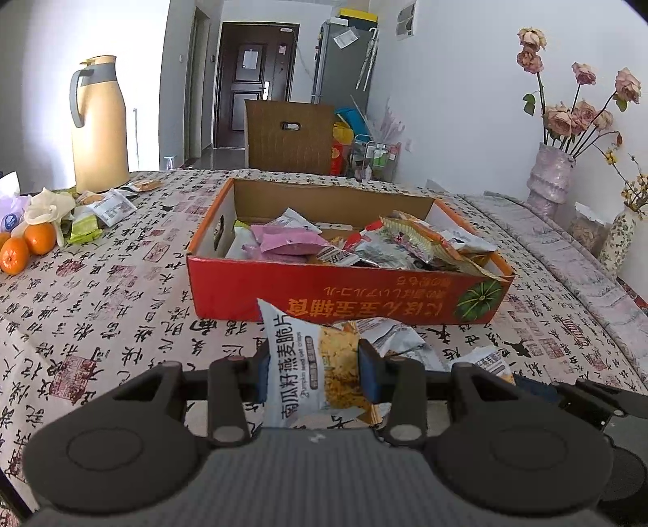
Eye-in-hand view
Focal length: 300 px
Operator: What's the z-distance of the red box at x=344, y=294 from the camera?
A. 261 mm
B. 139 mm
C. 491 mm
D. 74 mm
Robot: A
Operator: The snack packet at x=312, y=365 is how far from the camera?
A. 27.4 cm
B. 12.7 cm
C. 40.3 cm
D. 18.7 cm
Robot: B
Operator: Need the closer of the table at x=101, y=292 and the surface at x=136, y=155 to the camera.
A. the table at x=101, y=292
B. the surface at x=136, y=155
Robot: A
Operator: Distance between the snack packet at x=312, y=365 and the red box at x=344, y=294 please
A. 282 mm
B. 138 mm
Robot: B
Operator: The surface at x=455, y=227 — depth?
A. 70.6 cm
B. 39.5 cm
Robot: B
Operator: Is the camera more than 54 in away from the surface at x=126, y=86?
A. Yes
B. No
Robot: A
